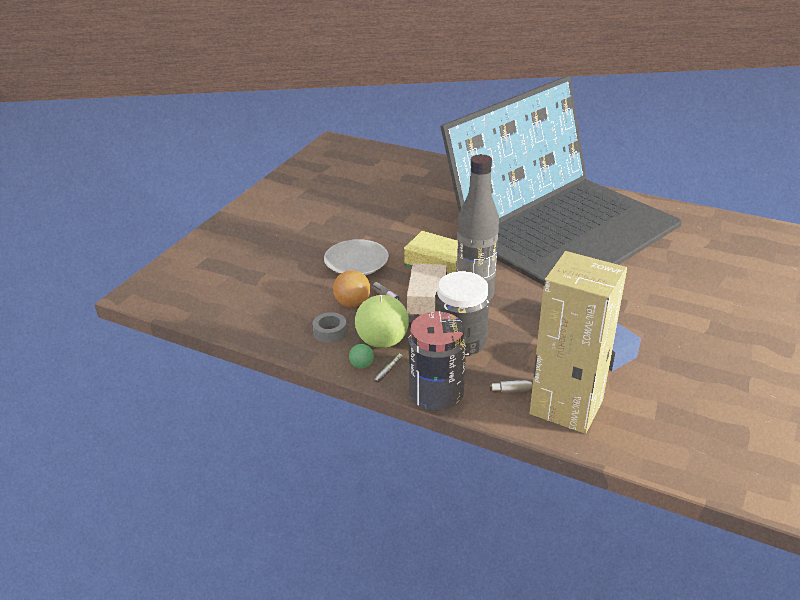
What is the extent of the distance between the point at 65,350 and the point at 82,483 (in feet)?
1.915

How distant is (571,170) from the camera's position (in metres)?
1.493

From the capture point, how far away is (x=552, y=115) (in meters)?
1.439

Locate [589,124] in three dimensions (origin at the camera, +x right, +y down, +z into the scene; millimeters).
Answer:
(904, -837, 3772)

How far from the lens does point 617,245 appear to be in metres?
1.329

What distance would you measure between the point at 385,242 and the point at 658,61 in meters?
3.442

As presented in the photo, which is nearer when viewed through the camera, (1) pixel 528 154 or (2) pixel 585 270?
(2) pixel 585 270

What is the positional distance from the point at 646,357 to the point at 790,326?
23.7 cm

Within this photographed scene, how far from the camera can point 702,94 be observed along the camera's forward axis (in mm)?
4048

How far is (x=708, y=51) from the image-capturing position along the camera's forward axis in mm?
4261

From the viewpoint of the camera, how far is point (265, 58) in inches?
161.29

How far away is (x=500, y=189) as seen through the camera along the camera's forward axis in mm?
1384

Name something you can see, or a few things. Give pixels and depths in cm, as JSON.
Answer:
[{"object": "ball", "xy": [351, 288], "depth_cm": 118.3}]

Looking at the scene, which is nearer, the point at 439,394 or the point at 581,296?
the point at 581,296

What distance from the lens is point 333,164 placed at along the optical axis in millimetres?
1618

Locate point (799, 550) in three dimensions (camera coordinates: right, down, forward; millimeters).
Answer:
(442, 277, 876)

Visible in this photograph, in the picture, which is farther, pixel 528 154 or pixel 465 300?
pixel 528 154

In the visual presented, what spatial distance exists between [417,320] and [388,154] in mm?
729
